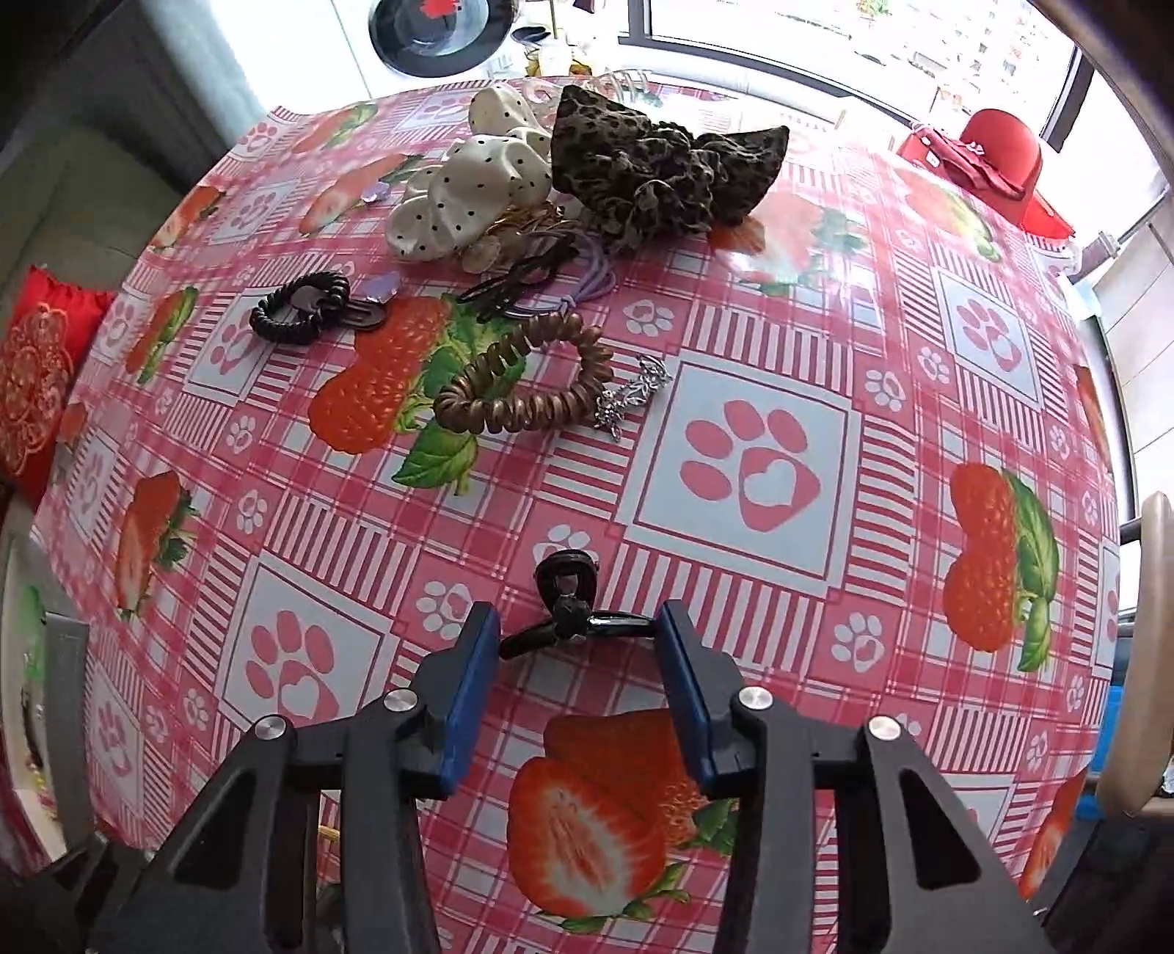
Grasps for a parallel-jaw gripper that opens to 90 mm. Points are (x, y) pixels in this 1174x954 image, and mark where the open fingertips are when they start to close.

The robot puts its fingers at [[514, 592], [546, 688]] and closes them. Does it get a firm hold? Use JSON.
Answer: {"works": true}

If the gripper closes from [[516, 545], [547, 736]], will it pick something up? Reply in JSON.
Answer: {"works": true}

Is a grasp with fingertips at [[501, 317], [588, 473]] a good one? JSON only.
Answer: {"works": true}

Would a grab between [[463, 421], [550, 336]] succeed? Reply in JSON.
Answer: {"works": false, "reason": "too_narrow"}

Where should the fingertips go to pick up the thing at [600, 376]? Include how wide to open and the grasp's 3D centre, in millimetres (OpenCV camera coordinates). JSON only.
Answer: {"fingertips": [[503, 329], [558, 467]], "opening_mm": 59, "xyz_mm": [-16, -36, 146]}

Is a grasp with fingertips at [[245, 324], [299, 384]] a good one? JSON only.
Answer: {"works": false, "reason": "slips"}

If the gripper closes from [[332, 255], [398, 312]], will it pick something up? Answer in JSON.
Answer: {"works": false, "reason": "slips"}

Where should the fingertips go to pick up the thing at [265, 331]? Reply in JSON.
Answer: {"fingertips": [[283, 360], [323, 269]]}

